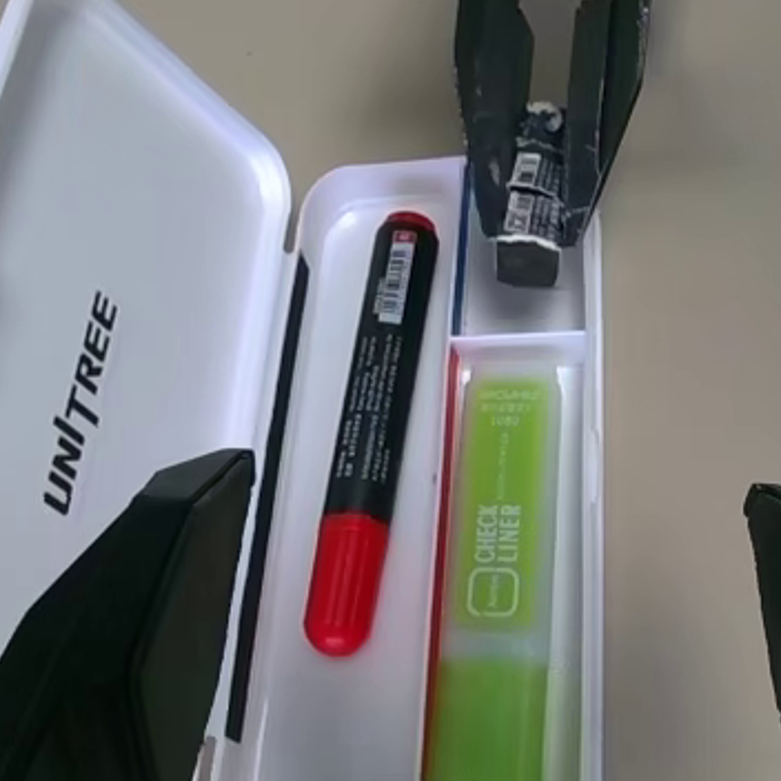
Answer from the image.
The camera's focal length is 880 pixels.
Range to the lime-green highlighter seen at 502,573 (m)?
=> 0.200
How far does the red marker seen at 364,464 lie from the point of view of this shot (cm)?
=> 21.5
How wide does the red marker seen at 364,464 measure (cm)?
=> 1.6
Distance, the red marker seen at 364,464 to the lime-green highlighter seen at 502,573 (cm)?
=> 4.4
